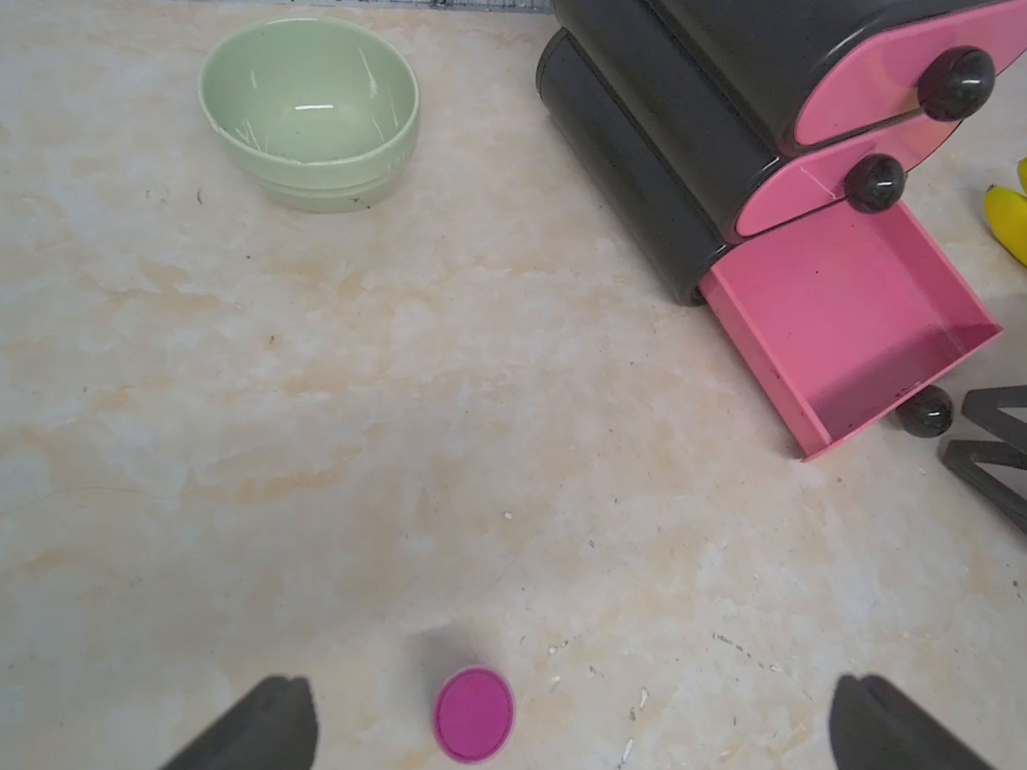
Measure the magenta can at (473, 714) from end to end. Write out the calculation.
True span ≈ 3.1 cm
Opposite edges: (444, 685), (503, 744)
Span in the image = sqrt((503 - 444)^2 + (744 - 685)^2) = 83 px
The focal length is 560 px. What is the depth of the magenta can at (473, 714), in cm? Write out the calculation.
Distance from the camera = focal length * true span / span in the image = 560 * 3.1 / 83 = 20.9 cm
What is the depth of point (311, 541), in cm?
26.1
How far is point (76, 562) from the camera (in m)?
0.240
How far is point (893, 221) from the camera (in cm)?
39.3
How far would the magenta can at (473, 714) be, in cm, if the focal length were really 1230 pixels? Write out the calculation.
Distance from the camera = focal length * true span / span in the image = 1230 * 3.1 / 83 = 45.9 cm
